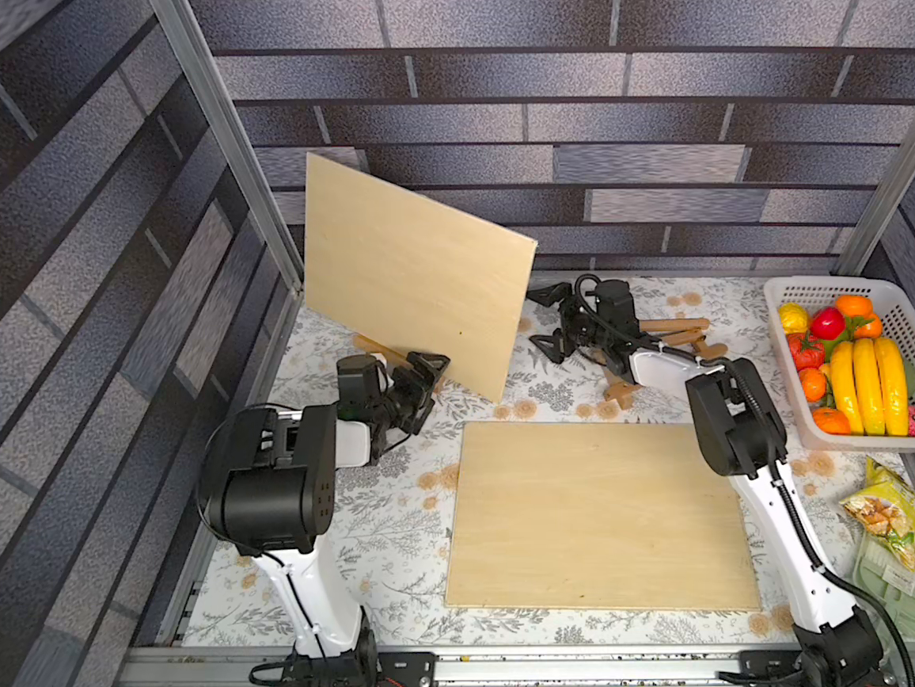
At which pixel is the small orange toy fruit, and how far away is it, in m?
(814, 381), 0.995 m
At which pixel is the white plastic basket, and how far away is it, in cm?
(861, 373), 96.3 cm
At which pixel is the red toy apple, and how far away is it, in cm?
(828, 323), 101.5 cm
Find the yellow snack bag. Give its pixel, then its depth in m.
(888, 506), 0.856 m
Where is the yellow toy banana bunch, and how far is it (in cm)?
(868, 376), 95.4 cm
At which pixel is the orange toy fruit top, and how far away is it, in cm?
(854, 306), 105.0 cm
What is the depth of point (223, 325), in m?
1.00
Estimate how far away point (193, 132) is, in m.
0.93
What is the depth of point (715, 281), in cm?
122.7
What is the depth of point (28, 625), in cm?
62.2
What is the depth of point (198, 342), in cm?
92.9
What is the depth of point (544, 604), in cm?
81.5
